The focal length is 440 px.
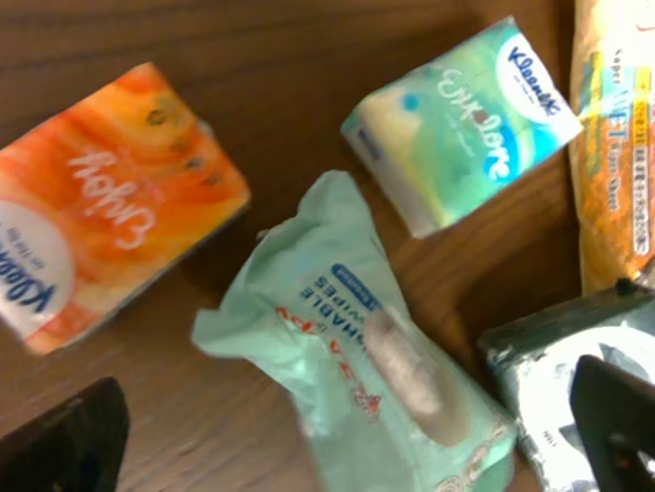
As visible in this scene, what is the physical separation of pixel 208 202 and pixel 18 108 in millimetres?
75

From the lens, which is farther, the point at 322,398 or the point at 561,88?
the point at 561,88

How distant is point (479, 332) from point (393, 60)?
117 mm

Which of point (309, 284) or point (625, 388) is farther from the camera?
point (309, 284)

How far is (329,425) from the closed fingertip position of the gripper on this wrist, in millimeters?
38

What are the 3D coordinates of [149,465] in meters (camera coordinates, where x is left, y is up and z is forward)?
(0.059, -0.073, 0.148)

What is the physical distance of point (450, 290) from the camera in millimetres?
178

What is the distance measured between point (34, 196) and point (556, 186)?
0.643ft

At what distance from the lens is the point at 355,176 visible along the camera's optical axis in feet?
0.566

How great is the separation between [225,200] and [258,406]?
7.5cm

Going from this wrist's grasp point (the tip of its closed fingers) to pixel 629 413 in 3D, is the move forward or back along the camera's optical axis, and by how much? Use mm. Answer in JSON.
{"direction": "back", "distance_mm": 19}

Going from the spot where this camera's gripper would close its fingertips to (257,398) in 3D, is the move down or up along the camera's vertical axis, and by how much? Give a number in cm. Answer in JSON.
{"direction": "down", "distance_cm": 2.0}

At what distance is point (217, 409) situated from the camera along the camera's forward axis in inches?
6.09

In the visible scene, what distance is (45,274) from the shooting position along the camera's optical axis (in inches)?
4.91

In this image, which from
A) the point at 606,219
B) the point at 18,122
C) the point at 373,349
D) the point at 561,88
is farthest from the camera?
the point at 561,88

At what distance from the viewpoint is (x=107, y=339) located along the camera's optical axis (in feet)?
0.487

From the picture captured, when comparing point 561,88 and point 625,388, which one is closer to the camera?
point 625,388

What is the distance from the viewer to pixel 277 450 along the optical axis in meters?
0.158

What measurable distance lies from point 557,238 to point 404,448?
0.120m

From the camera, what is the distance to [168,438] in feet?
0.493

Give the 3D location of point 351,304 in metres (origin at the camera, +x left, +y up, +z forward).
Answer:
(-0.007, -0.017, 0.130)

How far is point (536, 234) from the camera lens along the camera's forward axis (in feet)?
0.620

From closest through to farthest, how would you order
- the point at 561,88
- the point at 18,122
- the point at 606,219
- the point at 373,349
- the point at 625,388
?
the point at 625,388
the point at 373,349
the point at 18,122
the point at 606,219
the point at 561,88

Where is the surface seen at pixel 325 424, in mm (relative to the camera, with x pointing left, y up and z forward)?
(0, -52, 129)

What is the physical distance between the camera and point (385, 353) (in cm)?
12.6

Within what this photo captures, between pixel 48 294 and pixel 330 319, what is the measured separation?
0.079 m

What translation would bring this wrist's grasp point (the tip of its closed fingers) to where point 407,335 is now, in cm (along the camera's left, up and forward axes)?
(-2.2, 0.8, 3.4)
